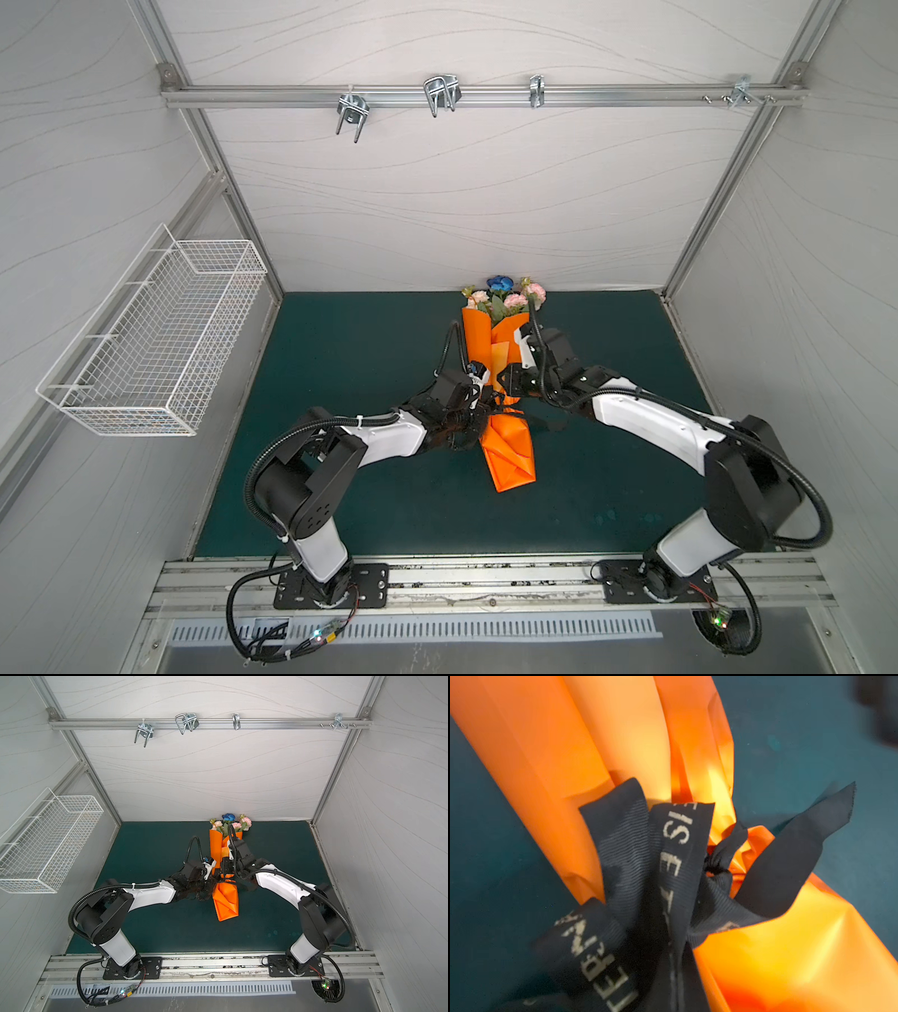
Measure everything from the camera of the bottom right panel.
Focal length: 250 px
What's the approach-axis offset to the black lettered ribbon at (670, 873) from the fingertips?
About 0.01m

